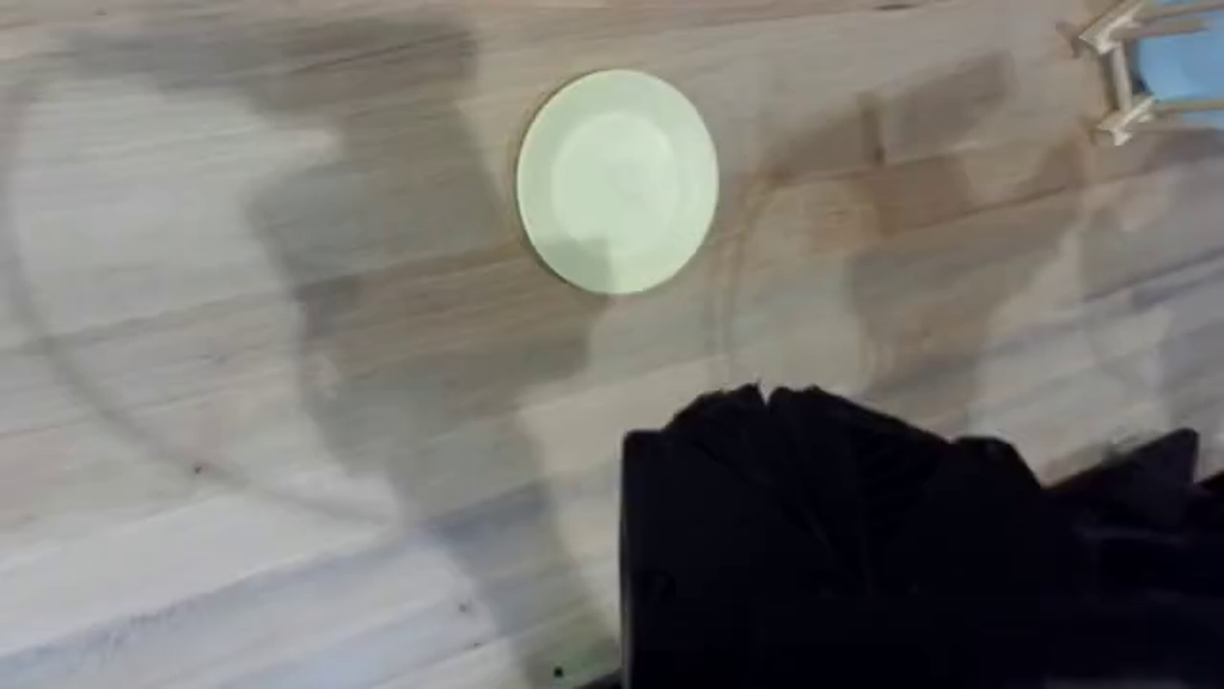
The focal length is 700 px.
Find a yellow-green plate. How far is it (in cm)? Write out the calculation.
Pixel: (614, 180)
Endpoints: (616, 69), (616, 295)
Size in pixels = 295 - 69 = 226 px
Actual size ≈ 11.7 cm
Distance from the camera = focal length · actual size / size in pixels = 700 · 11.7 / 226 = 36.2 cm
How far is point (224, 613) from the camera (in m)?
0.352
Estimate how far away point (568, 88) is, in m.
0.352
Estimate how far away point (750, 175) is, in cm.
40.5
